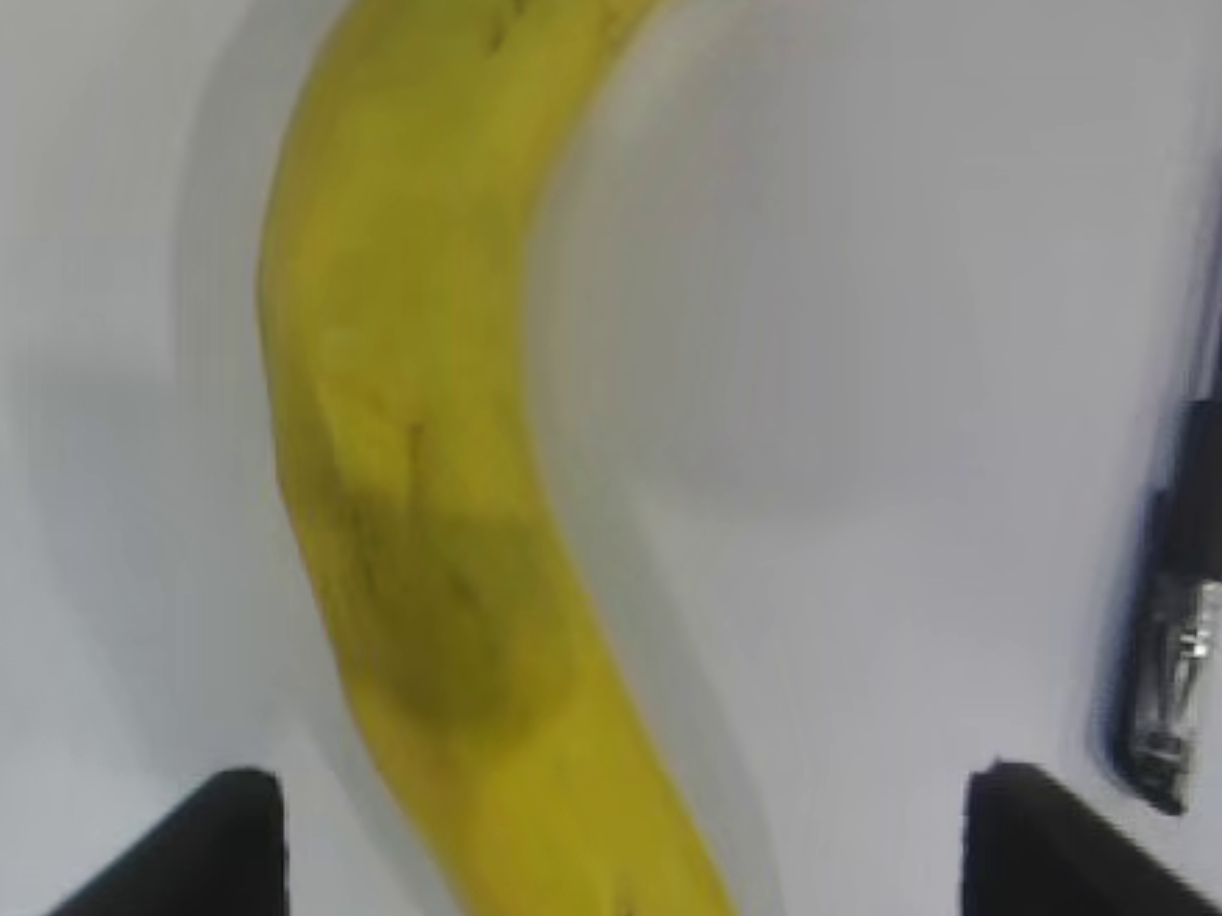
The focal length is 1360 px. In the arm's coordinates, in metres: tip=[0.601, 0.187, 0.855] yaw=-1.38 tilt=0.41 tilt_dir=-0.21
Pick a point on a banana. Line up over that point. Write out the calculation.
Banana: pixel (455, 76)
Going straight down, the gripper lands at: (549, 749)
Gap right in the picture ≈ -0.012 m
Gap up in the picture ≈ 0.087 m
Picture right, in the arm's axes = (cos(yaw), sin(yaw)) = (cos(-1.38), sin(-1.38)) = (0.190, -0.982)
Picture up, in the arm's axes = (-sin(yaw), cos(yaw)) = (0.982, 0.190)
Move = gap right × picture right + gap up × picture up = -0.012 × (0.190, -0.982) + 0.087 × (0.982, 0.190) = (0.083, 0.028) m
Target = tip + move = (0.601, 0.187) + (0.083, 0.028) = (0.684, 0.215) m
Distance to move = √(0.083² + 0.028²) = 0.088 m
Lined up before the move (within 0.02 m)? 0.088 ≥ 0.02, so no
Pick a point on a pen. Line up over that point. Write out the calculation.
Pen: pixel (1187, 569)
Going straight down, the gripper lands at: (549, 749)
Gap right in the picture ≈ 0.108 m
Gap up in the picture ≈ 0.021 m
Picture right, in the arm's axes = (cos(yaw), sin(yaw)) = (cos(-1.38), sin(-1.38)) = (0.190, -0.982)
Picture up, in the arm's axes = (-sin(yaw), cos(yaw)) = (0.982, 0.190)
Move = gap right × picture right + gap up × picture up = 0.108 × (0.190, -0.982) + 0.021 × (0.982, 0.190) = (0.041, -0.102) m
Target = tip + move = (0.601, 0.187) + (0.041, -0.102) = (0.642, 0.085) m
Distance to move = √(0.041² + (-0.102)²) = 0.110 m
Lined up before the move (within 0.02 m)? 0.110 ≥ 0.02, so no
